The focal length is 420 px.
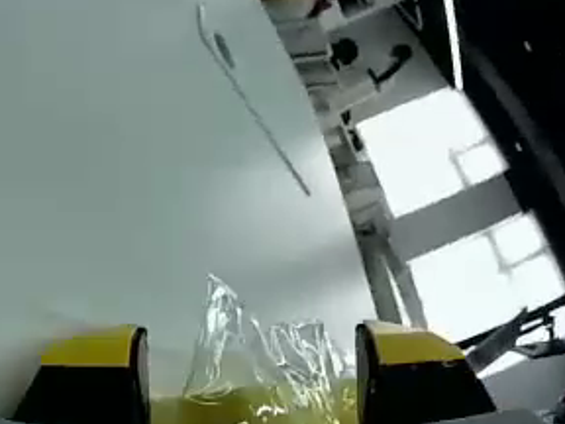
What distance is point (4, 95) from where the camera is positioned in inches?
4.05

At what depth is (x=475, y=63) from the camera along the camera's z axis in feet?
15.715

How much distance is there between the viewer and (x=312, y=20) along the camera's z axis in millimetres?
2201

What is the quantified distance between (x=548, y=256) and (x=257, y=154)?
536.0 centimetres

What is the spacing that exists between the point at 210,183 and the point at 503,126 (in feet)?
19.153

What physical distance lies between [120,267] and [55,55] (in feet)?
0.275

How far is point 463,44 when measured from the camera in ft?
16.151

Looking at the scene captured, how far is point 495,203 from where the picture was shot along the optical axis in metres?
4.998

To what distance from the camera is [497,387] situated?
398.9cm

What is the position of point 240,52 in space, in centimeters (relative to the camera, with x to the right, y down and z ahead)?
(-5.0, -19.1, 47.1)

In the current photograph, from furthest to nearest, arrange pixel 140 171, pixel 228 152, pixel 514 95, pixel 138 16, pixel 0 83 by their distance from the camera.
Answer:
pixel 514 95, pixel 228 152, pixel 138 16, pixel 140 171, pixel 0 83

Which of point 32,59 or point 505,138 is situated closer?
point 32,59

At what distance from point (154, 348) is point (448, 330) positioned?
16.607 ft

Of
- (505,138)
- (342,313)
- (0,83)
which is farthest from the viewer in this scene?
(505,138)

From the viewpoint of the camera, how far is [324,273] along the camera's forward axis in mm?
494

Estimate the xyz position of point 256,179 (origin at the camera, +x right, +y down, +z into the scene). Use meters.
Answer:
(-0.022, -0.027, 0.348)

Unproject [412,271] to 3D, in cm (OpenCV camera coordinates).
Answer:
(161.3, 78.1, 498.2)

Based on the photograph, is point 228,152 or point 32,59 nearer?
point 32,59

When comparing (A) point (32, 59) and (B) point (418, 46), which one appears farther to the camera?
(B) point (418, 46)

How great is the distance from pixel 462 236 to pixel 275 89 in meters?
4.941

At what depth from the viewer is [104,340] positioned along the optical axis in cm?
9.1

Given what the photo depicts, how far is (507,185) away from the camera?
16.466ft

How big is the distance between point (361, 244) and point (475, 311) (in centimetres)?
167.1
